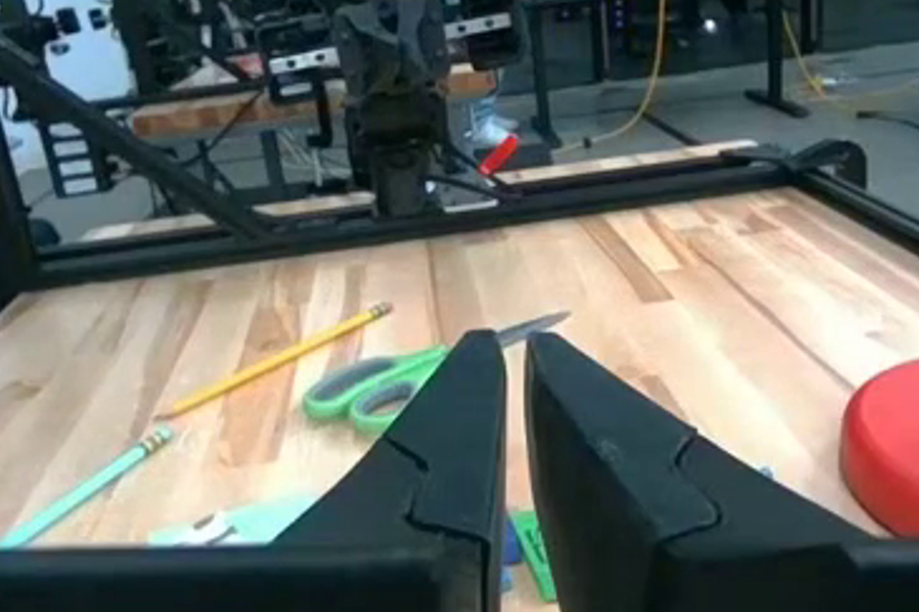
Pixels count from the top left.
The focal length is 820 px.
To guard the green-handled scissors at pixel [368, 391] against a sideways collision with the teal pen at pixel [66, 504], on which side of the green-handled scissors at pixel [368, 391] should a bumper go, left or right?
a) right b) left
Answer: b) left
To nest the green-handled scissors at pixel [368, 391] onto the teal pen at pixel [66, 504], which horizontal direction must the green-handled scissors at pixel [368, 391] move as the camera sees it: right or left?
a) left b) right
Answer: a) left
